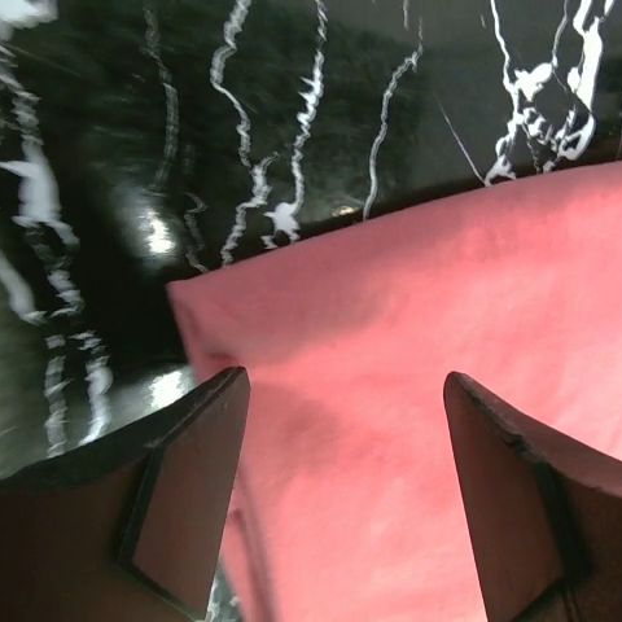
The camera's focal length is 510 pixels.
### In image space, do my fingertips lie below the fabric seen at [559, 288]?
Yes.

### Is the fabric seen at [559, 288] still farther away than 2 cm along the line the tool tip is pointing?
Yes.

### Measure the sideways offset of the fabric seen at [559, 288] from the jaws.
Right by 8.4 cm.

